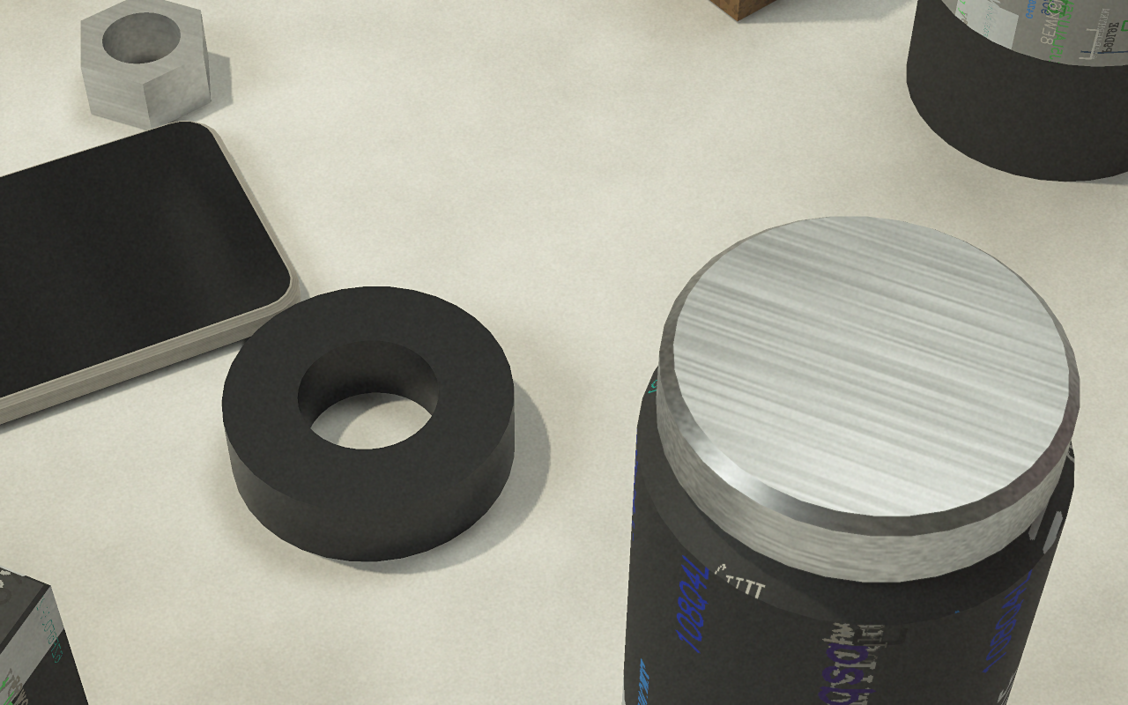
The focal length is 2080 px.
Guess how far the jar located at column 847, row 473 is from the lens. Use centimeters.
about 28.9 cm
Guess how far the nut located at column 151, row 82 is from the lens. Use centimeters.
about 54.3 cm
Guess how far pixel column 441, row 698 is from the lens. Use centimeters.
about 44.2 cm
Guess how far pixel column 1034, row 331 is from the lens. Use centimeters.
about 30.7 cm
